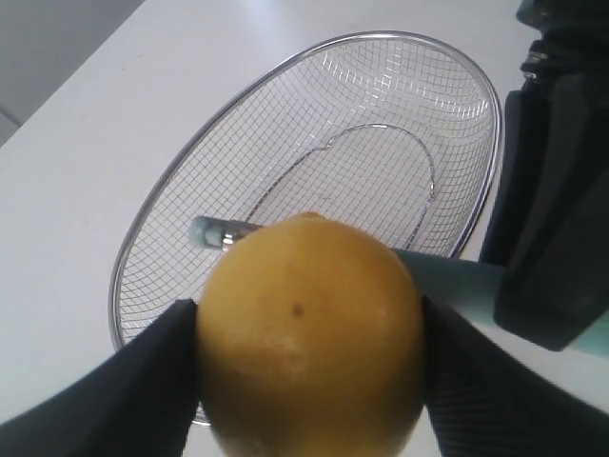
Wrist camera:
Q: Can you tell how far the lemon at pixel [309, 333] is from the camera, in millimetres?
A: 90 millimetres
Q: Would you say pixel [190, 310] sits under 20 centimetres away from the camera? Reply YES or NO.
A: YES
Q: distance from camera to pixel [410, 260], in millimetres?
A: 145 millimetres
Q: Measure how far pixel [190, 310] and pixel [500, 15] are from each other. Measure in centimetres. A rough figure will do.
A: 42 centimetres
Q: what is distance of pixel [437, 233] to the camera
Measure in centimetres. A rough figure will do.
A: 32 centimetres
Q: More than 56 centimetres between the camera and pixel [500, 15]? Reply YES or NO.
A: NO
